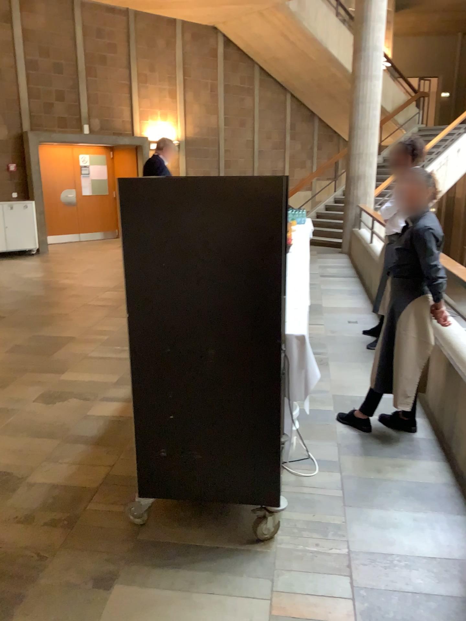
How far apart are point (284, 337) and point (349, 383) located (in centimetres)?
195

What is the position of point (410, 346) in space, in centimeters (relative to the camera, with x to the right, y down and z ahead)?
(99, 21, 290)

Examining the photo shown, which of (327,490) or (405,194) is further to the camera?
(405,194)

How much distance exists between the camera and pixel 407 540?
2.22 meters

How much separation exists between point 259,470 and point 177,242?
101cm

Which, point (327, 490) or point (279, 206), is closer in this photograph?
point (279, 206)

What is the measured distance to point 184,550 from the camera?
7.11 ft

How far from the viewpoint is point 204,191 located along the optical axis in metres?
1.90

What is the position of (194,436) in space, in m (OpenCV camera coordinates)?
(-0.17, 0.54, 2.17)

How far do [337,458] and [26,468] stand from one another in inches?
66.3

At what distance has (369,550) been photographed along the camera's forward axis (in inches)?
85.3

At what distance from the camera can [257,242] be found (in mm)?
1928

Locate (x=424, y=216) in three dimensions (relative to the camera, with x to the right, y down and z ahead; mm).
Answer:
(1024, -498, 2783)

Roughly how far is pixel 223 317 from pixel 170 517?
1.02 meters

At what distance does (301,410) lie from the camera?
3.31 metres

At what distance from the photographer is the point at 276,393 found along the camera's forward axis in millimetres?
2066

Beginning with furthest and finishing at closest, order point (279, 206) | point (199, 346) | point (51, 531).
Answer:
point (51, 531), point (199, 346), point (279, 206)

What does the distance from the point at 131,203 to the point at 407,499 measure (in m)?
1.88

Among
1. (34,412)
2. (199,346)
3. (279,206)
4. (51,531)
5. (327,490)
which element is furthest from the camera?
(34,412)

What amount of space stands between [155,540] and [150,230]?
132cm

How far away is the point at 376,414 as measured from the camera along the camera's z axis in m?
3.20

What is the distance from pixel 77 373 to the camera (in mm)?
4059
